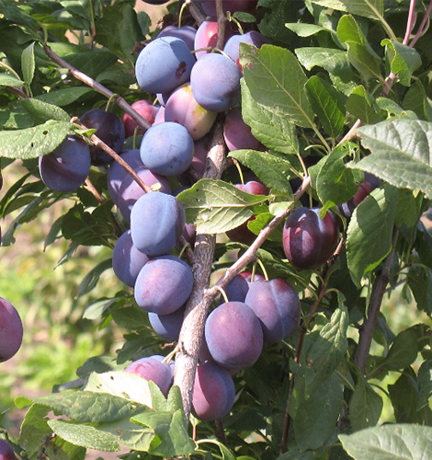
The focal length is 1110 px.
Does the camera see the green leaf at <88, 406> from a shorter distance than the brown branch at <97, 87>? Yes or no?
yes
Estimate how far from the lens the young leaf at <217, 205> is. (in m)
about 0.734 meters
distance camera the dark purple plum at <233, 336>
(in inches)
about 27.9 inches
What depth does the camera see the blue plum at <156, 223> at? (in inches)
about 28.0 inches
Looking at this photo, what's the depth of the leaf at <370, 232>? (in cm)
about 72.0 centimeters
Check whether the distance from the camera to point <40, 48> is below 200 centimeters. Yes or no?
yes
